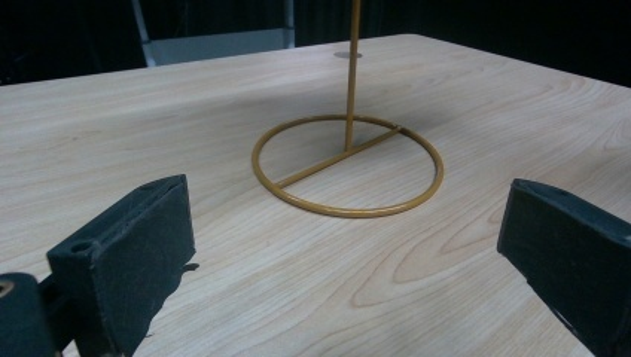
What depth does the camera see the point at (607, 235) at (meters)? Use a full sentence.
The point at (607, 235) lies at roughly 0.063 m from the camera.

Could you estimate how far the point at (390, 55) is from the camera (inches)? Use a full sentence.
From where the picture was taken, the point at (390, 55) is about 22.5 in away.

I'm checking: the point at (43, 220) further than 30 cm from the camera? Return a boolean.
false

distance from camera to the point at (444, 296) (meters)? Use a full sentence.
The distance from the camera to the point at (444, 296) is 0.168 m.

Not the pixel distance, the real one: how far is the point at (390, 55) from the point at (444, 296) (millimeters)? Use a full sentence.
The distance of the point at (390, 55) from the point at (444, 296) is about 495 mm.

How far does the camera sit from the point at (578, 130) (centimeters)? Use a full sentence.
The camera sees the point at (578, 130) at a depth of 33.7 cm.

